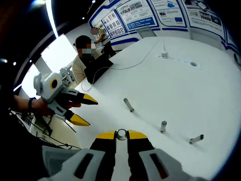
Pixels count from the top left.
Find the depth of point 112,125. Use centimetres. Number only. 24.1
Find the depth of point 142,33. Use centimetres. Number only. 111.1
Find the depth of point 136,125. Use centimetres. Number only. 21.2
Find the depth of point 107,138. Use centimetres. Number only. 8.0
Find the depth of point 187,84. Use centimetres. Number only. 21.6
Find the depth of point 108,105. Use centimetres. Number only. 30.9
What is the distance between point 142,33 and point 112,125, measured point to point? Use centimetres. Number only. 155.2
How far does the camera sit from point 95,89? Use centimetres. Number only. 44.3
